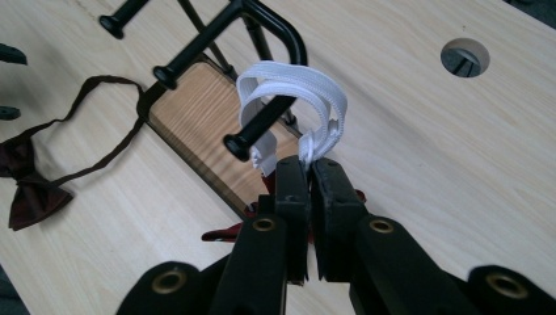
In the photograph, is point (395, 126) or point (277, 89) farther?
point (395, 126)

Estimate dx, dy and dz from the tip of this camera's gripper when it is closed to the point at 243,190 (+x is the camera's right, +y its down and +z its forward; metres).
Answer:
(-0.044, 0.028, 0.179)

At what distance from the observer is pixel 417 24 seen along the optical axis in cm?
32.6

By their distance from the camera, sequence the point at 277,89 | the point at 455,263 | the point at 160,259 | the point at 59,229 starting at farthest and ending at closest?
the point at 59,229 → the point at 160,259 → the point at 455,263 → the point at 277,89

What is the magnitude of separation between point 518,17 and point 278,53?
0.269 metres

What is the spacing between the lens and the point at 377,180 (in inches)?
11.33

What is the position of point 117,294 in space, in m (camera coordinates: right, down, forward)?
(-0.164, 0.141, 0.290)

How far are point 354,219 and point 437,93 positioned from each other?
28.6 centimetres

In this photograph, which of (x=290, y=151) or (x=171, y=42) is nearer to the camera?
(x=290, y=151)

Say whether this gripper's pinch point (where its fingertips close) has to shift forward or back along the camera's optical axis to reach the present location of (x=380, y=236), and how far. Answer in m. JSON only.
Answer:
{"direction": "back", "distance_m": 0.046}

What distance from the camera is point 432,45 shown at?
0.318 m

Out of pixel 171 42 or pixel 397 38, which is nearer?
pixel 397 38

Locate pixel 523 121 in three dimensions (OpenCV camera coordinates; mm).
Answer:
(249, -36, 286)

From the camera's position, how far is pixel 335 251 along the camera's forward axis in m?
0.076

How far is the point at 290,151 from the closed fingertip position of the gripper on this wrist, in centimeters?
18.2

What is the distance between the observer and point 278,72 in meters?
0.091

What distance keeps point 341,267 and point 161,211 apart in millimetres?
272

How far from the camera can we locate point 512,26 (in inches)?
12.31

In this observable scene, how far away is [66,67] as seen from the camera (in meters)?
0.370

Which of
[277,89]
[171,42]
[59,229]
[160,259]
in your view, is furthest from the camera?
[171,42]

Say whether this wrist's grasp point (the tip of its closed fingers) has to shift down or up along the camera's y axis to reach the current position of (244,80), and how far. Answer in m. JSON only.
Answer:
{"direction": "up", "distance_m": 0.032}

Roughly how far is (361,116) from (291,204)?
0.252 meters

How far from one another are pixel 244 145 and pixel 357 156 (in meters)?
0.228

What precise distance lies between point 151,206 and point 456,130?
33.2cm

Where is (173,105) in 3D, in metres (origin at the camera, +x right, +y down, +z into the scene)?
(-0.119, -0.059, 0.325)

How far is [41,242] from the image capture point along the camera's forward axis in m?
0.314

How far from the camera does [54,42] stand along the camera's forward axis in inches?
15.08
